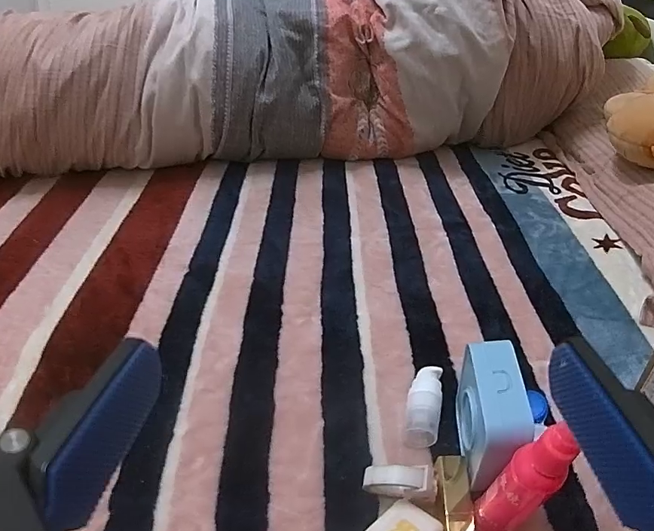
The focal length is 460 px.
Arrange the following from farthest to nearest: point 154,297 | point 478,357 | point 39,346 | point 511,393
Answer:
point 154,297 > point 39,346 > point 478,357 > point 511,393

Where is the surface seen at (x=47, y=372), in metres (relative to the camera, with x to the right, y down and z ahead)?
(-0.232, 0.096, 0.328)

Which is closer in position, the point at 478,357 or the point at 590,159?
the point at 478,357

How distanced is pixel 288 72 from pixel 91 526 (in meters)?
0.535

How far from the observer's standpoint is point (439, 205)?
22.06 inches

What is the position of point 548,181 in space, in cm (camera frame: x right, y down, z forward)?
(31.9, -11.6, 60.3)

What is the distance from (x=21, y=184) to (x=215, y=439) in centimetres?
52.9

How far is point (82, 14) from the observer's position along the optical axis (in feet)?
1.779

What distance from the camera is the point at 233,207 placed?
55.5cm

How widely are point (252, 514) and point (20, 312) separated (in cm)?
29.8

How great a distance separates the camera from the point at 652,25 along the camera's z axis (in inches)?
31.53

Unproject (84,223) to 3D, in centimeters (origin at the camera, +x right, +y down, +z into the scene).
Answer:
(-29.9, -4.3, 51.0)

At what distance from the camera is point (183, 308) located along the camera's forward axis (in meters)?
0.407

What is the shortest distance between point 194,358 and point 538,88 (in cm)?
57.4

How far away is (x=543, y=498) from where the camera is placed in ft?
0.667

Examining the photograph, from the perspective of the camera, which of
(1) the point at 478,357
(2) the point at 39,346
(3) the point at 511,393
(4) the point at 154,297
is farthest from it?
(4) the point at 154,297

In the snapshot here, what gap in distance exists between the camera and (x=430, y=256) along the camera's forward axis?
0.476m

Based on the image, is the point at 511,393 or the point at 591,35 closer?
the point at 511,393

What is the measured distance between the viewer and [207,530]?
24.3 centimetres

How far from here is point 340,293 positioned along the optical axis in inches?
16.88

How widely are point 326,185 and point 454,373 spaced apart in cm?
33.4

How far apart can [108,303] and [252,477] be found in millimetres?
227

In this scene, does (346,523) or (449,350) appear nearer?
(346,523)
